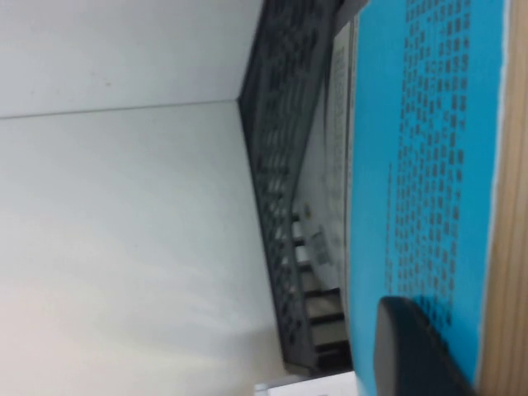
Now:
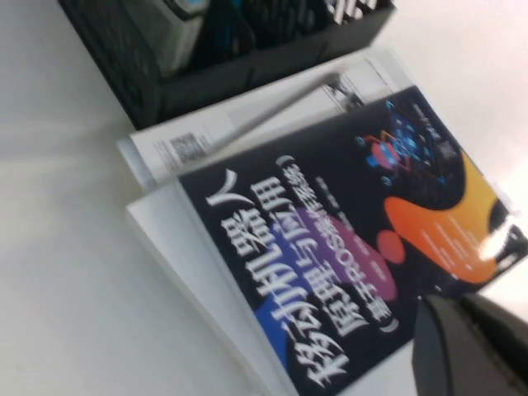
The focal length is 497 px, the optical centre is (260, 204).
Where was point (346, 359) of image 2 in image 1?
out of view
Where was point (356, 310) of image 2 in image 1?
out of view
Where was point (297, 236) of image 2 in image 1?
out of view
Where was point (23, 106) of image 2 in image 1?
[187, 291]
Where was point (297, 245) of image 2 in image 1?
out of view
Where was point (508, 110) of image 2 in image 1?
out of view
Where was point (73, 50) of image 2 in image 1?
[246, 238]
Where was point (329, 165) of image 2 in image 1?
out of view
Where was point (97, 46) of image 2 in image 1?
[267, 254]
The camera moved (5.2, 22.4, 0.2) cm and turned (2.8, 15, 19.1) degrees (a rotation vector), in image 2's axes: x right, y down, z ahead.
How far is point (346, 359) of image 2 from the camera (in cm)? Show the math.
Same point in image 1: out of view, so can't triangulate
Estimated depth ≈ 33.3 cm
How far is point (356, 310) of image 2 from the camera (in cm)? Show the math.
Same point in image 1: out of view, so can't triangulate
Estimated depth ≈ 35.2 cm
